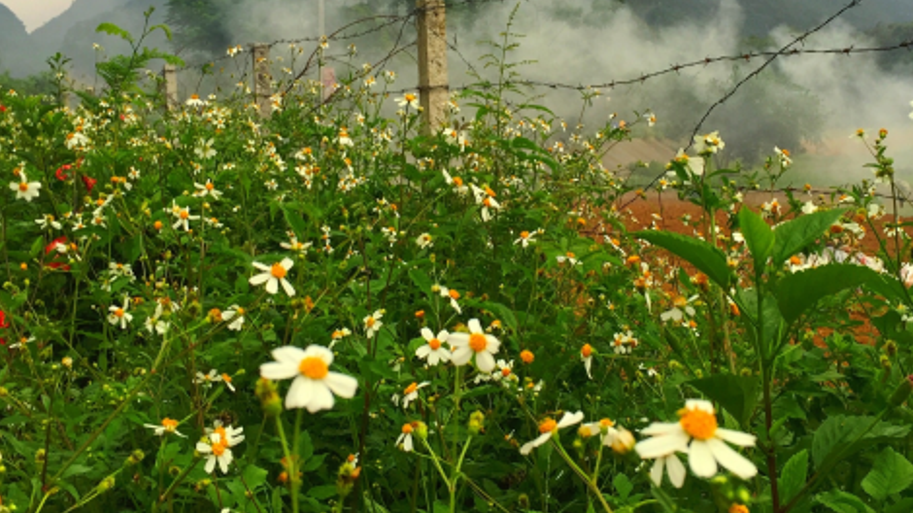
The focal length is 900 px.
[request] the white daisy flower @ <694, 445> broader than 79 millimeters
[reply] no
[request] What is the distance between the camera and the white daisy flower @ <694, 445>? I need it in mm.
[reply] 249
